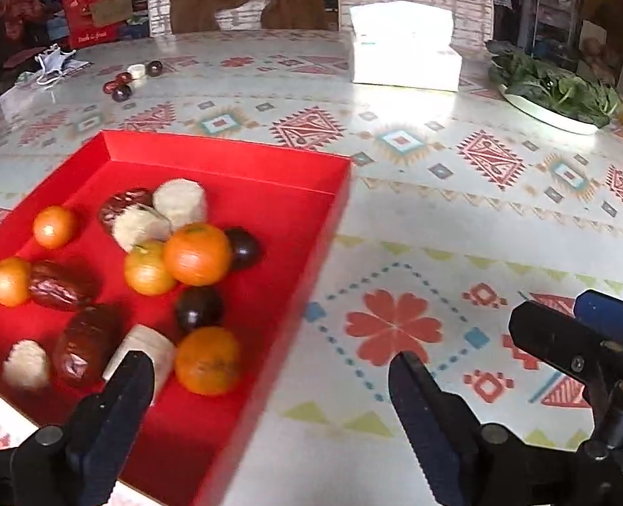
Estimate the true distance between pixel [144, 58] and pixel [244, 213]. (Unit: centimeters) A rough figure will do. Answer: 51 centimeters
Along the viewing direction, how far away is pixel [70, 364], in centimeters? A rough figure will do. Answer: 15 centimeters
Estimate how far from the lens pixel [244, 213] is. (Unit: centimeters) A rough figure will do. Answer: 26 centimeters
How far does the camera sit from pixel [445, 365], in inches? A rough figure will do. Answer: 7 inches
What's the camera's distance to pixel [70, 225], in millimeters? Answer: 232 millimeters
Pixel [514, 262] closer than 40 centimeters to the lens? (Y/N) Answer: Y
